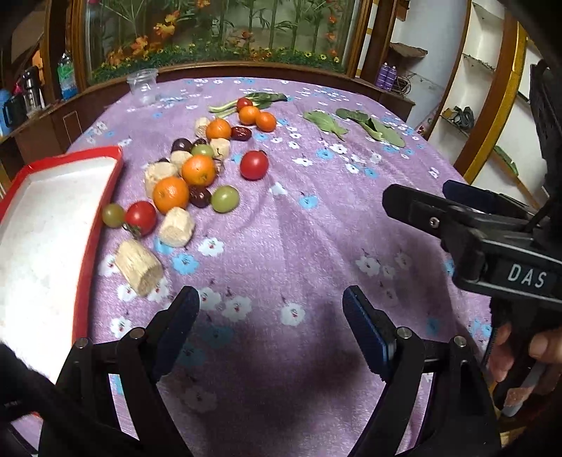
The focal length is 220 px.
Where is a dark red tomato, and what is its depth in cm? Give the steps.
Pixel: (254, 164)
Endpoints: (240, 165), (268, 165)
Size in pixels = 268 − 240 = 28 px
Real size ≈ 3.1 cm
Depth = focal length × real size ÷ size in pixels = 220 × 3.1 ÷ 28 = 24.4 cm
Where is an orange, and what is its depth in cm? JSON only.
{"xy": [170, 192], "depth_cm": 17.4}
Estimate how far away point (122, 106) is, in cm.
37.1
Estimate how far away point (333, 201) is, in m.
0.231
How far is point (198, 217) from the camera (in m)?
0.193
